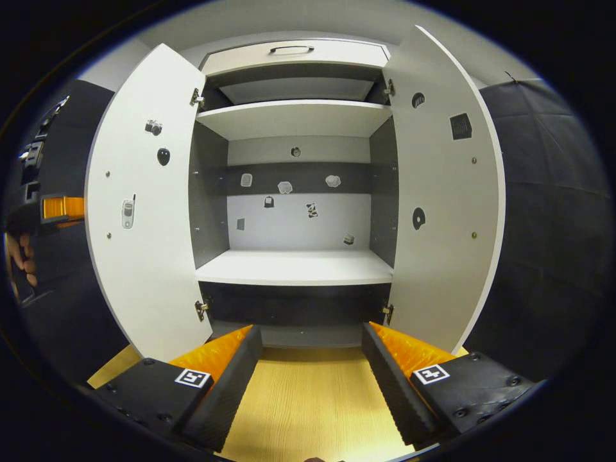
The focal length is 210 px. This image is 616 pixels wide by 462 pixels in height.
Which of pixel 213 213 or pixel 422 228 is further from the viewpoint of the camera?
pixel 213 213

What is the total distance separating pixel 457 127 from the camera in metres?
0.18

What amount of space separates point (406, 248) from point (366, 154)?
17.13 inches

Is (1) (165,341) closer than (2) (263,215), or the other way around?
(1) (165,341)

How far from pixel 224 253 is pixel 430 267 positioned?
581 mm

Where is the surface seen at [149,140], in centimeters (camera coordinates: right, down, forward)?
(-28.8, -19.0, 25.5)

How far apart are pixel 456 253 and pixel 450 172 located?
0.13 meters

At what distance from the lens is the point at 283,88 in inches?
20.89

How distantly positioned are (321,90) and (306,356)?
3.205ft

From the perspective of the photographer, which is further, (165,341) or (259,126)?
(259,126)

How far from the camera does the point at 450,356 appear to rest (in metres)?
0.07

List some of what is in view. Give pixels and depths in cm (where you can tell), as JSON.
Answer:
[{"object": "white shoe cabinet", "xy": [294, 266], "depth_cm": 51.2}, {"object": "light wooden floor", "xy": [307, 398]}, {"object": "handle", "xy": [291, 49]}]

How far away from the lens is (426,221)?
0.988 ft

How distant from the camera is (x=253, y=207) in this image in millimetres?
678

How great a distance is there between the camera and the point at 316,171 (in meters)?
0.66

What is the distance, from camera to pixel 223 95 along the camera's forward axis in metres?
0.52

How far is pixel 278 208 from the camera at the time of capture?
678 millimetres

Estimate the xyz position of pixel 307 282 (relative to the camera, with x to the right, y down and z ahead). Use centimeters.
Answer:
(-0.1, 12.5, 43.2)
